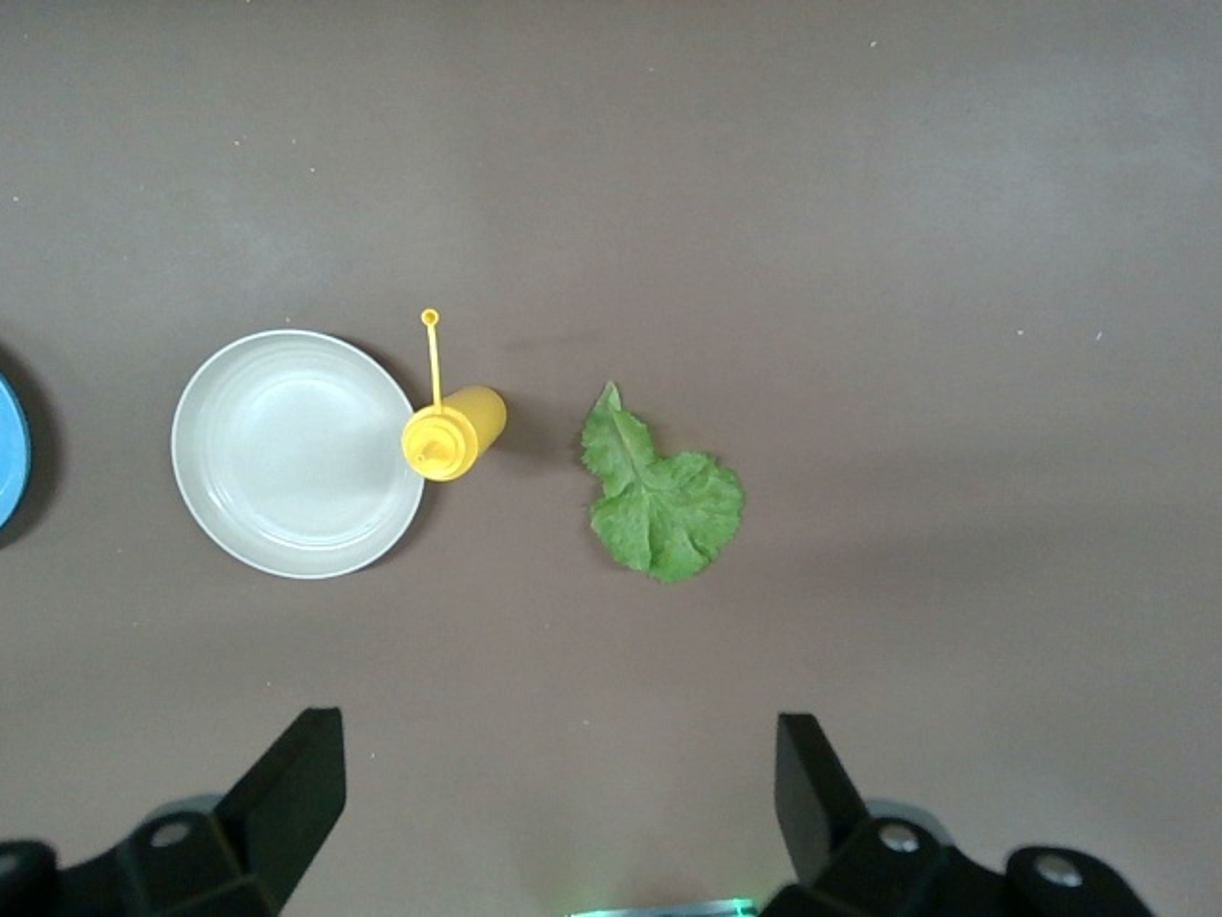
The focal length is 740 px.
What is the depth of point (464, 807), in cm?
66.2
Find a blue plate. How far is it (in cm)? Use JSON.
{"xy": [14, 434], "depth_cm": 57.4}
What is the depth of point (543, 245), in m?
0.567
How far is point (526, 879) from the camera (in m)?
0.677
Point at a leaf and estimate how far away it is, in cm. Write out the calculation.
Pixel: (669, 514)
Opposite edges: (582, 447), (720, 549)
Span in the image = √((720 - 582)² + (549 - 447)²) = 172 px
True span ≈ 14.2 cm
Depth = focal length × true span / span in the image = 740 × 14.2 / 172 = 61.1 cm
